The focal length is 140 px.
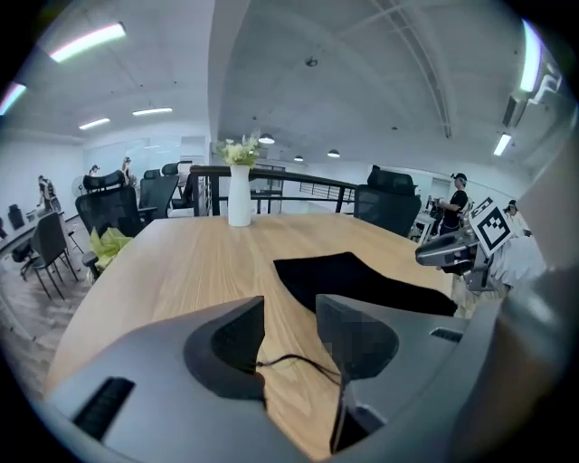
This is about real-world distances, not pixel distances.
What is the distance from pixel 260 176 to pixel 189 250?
874 mm

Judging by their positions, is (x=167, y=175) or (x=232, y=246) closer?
(x=232, y=246)

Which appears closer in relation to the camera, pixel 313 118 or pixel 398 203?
pixel 398 203

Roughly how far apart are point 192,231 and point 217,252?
0.651 ft

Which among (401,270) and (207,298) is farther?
(401,270)

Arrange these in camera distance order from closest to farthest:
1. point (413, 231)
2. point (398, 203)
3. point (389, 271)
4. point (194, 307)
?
point (194, 307), point (389, 271), point (398, 203), point (413, 231)

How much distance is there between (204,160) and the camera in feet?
13.211

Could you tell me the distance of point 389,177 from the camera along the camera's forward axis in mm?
880

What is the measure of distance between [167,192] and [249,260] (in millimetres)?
1555

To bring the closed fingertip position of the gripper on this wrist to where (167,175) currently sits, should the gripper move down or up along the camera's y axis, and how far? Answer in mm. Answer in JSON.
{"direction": "up", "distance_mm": 681}

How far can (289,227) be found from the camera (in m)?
0.583

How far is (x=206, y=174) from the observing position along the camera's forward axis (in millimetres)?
848

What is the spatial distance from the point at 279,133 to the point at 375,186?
5.546 m

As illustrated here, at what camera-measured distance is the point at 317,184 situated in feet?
4.552

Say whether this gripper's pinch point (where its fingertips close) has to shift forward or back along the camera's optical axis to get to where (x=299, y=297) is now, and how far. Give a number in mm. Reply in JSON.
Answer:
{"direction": "forward", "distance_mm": 119}

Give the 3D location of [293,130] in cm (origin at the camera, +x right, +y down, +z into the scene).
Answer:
(12.6, -394.1, 472.2)

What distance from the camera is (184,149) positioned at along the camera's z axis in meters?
3.491

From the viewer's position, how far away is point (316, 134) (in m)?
4.918

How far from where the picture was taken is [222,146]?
16.67 inches

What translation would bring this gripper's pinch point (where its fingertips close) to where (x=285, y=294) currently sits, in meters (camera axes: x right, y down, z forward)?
(-0.017, 0.065, 0.127)

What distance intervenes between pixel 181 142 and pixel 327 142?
18.535 feet

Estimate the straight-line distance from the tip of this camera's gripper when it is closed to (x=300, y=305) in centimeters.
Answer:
13.1

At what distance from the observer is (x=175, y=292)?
19.3cm

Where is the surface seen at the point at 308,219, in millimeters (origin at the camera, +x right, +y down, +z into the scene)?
(97, -59, 742)

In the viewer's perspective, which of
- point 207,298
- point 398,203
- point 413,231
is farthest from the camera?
point 413,231

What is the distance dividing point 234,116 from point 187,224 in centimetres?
504.3

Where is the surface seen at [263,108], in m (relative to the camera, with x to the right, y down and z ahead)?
(-0.817, -3.725, 3.349)
